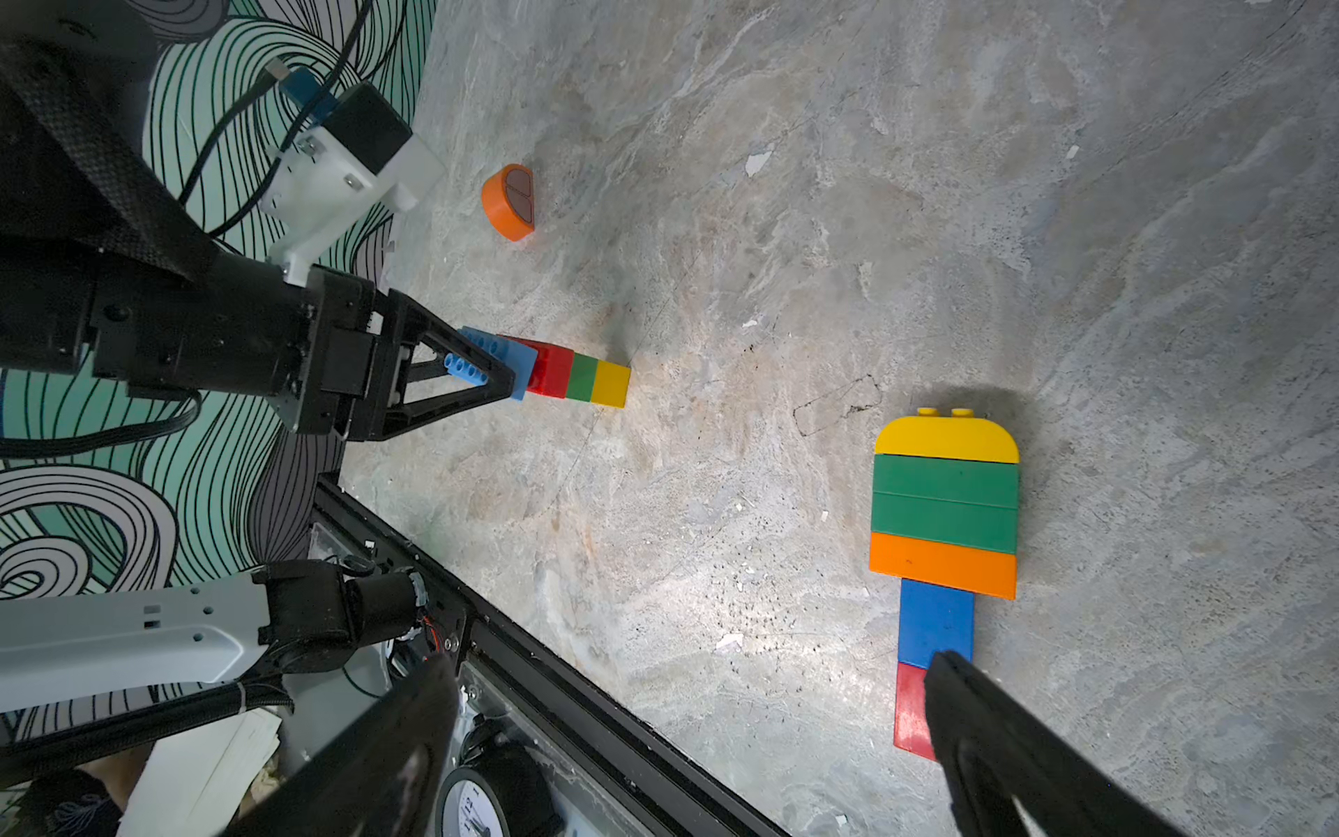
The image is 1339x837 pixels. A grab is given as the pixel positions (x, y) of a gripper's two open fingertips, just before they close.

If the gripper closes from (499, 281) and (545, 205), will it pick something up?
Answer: No

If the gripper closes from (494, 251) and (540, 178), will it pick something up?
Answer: Yes

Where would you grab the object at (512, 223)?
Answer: [[498, 240], [533, 163]]

